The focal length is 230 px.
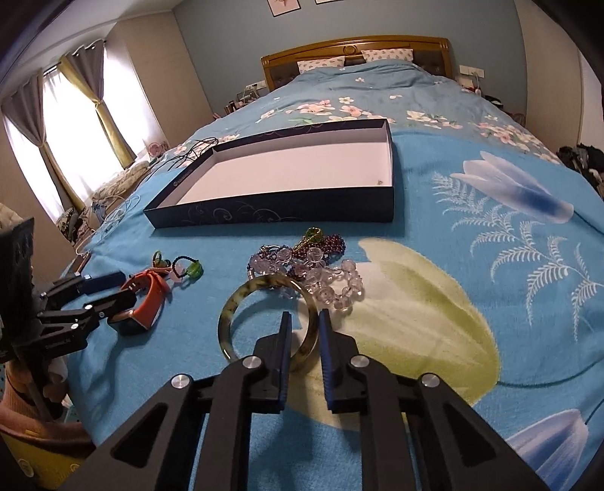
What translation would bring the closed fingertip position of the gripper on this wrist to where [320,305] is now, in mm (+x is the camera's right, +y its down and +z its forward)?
(9, -10, 7)

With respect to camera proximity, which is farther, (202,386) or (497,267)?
(497,267)

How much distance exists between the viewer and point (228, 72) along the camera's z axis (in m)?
1.90

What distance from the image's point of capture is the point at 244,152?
1.139ft

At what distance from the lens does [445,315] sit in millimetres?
110

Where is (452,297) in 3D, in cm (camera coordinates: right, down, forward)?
(8.8, 2.1, 11.5)

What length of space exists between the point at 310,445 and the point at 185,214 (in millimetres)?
240

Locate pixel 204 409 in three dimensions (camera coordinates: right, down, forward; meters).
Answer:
(-0.034, 0.051, 0.063)

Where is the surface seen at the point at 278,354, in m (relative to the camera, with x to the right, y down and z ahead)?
(-0.010, 0.036, 0.084)

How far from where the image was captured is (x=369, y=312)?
0.13 m

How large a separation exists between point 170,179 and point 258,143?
212mm

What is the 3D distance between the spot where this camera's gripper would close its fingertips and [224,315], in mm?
53

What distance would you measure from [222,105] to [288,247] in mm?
3023

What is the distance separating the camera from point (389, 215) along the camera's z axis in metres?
0.17

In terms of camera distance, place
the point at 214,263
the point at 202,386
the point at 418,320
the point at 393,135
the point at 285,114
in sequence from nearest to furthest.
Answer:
the point at 202,386, the point at 418,320, the point at 214,263, the point at 393,135, the point at 285,114

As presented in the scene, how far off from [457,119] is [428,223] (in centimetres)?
74.2

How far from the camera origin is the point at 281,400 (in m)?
0.06

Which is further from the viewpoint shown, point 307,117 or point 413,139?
point 307,117

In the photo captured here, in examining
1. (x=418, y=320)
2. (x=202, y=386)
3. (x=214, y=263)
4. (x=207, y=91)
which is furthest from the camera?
(x=207, y=91)

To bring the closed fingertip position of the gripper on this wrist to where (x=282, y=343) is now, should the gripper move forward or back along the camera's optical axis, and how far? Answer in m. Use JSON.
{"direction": "back", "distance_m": 0.039}

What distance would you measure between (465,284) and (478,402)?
72 mm

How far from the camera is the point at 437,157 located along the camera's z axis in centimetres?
21.6

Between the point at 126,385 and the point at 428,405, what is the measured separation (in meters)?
0.20

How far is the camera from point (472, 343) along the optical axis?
93mm

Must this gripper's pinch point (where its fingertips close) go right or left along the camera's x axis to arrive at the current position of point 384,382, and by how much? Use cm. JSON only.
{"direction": "right", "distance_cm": 2.5}

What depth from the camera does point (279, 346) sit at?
0.09 meters
